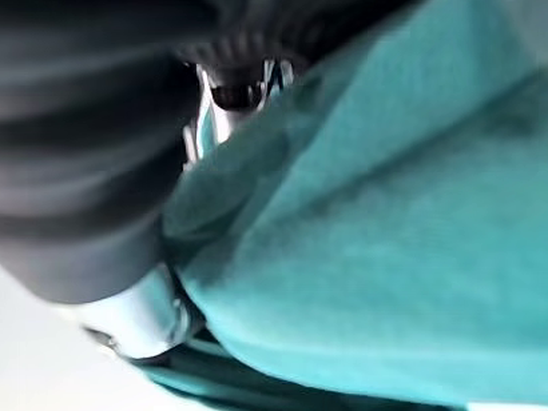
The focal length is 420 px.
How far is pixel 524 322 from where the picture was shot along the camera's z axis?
69 millimetres

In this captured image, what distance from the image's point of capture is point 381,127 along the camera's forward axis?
0.078m

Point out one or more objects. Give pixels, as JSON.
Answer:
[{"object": "teal cloth", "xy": [456, 250]}]

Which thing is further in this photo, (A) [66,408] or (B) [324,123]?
(A) [66,408]

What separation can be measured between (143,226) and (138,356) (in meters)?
0.046

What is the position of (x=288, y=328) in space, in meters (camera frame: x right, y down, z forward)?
(0.003, 0.025, 0.083)

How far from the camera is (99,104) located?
0.057 meters

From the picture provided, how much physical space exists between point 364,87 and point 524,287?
0.141ft

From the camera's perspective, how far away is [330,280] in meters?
0.079

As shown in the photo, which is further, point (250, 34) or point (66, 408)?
point (66, 408)

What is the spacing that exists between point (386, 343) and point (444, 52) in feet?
0.170

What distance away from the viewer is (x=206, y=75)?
10.7cm

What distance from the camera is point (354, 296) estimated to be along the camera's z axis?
0.078 meters

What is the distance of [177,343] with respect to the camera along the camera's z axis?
10.0 cm

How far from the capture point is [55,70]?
0.049 metres

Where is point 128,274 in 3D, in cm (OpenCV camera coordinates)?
(-2.7, 1.3, 7.8)

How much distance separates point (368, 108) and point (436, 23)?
1.7 cm
